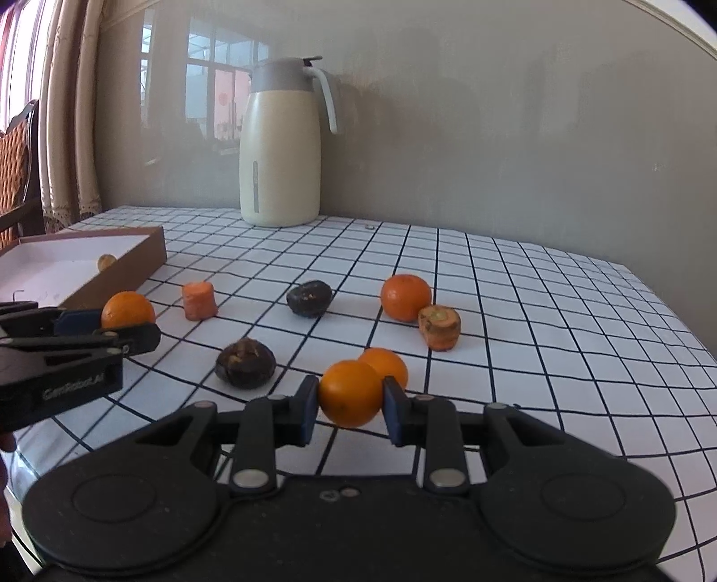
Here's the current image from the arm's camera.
the surface at (382, 116) to the surface at (520, 382) straight line ... 0.46 m
the surface at (186, 159) / the surface at (208, 351) distance ... 0.56 m
the surface at (550, 206) depth value ... 0.48 m
far object the surface at (186, 159) vs the surface at (520, 382) ... the surface at (186, 159)
